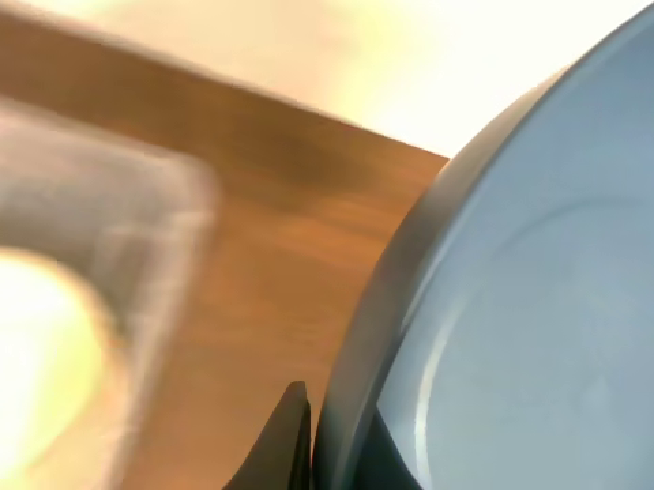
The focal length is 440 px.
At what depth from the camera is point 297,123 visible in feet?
1.46

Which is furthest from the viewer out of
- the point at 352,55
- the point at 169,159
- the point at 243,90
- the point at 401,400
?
the point at 243,90

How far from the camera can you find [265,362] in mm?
372

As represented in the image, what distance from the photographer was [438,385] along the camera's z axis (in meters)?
0.09

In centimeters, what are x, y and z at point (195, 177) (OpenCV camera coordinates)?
(-12.2, -6.3, 40.6)

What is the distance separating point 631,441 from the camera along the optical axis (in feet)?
0.37

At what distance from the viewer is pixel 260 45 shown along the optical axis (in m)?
0.40

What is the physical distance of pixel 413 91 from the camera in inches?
15.52

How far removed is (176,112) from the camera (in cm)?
42.1

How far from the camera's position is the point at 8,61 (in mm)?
404

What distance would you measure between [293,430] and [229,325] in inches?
12.42

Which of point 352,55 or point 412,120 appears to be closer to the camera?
point 352,55

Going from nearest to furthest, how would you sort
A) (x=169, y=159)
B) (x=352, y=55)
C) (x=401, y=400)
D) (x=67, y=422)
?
1. (x=401, y=400)
2. (x=67, y=422)
3. (x=352, y=55)
4. (x=169, y=159)

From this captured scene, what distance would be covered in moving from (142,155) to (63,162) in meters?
0.07

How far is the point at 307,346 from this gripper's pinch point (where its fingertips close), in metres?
0.29

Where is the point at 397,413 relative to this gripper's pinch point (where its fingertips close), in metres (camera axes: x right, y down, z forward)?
(0.018, 0.001, -0.002)

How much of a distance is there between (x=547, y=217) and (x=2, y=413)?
373 millimetres

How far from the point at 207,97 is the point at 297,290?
211mm

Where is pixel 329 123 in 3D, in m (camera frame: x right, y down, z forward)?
(0.002, -0.124, 0.450)

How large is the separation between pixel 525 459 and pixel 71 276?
0.36 m

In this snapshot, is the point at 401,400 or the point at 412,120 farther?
the point at 412,120

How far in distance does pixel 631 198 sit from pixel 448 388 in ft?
0.19

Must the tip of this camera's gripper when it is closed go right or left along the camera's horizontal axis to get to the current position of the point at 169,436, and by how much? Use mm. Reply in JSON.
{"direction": "left", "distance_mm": 120}

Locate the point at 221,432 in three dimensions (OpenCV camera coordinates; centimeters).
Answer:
(-8.4, 14.9, 35.0)

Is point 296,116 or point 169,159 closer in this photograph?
point 169,159

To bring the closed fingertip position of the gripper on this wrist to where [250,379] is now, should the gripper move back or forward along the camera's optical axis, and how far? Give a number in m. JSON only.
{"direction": "forward", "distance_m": 0.271}

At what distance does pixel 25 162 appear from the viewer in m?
0.38
